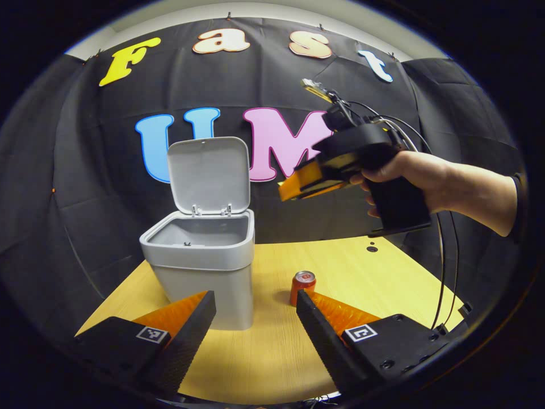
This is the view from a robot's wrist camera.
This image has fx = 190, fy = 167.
How far away from the viewer does the spot at pixel 133,209 sit?
(1) 63.2 centimeters
(2) 100.6 centimeters
(3) 39.7 centimeters
-> 1
Next: the spot at pixel 113,125 or the spot at pixel 171,338, which is closer to the camera?
(1) the spot at pixel 171,338
(2) the spot at pixel 113,125
-> 1
Distance of the spot at pixel 247,124 from the lens?
(1) 57.5 centimeters
(2) 89.3 centimeters
-> 1
